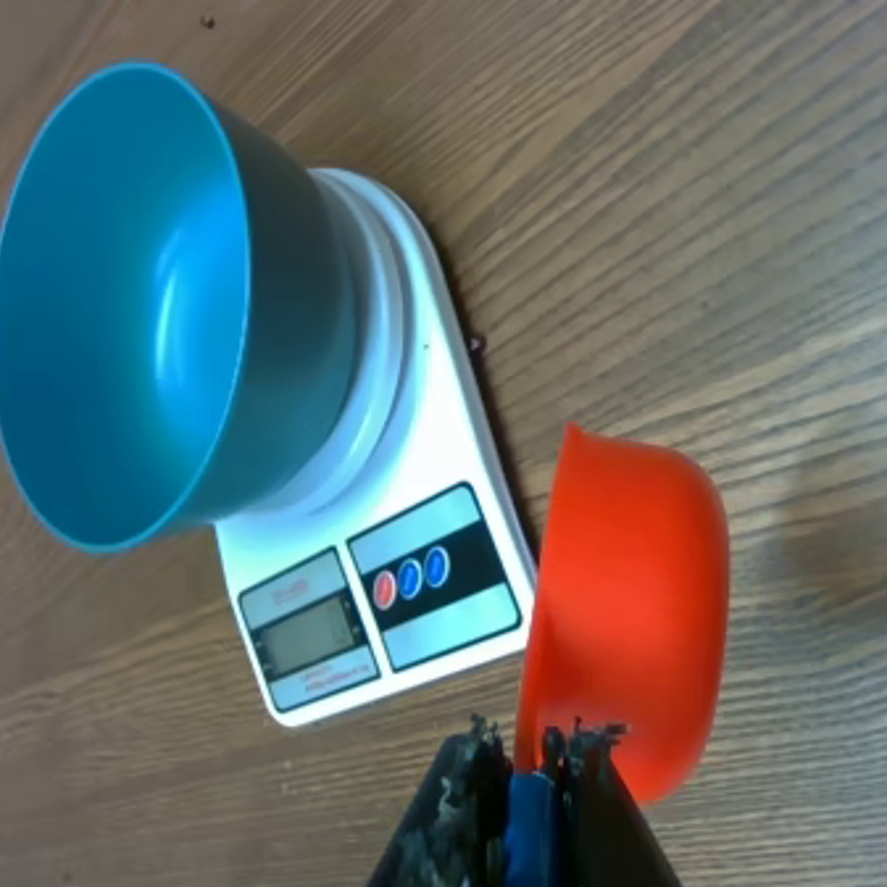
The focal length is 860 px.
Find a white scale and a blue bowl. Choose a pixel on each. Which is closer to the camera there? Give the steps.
White scale: at (380, 567), depth ≈ 33.0 cm
Blue bowl: at (175, 332), depth ≈ 36.8 cm
Depths: 33.0 < 36.8
Closer to the camera: white scale
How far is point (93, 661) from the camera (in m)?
0.480
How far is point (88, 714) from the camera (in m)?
0.481
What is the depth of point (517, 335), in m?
0.322
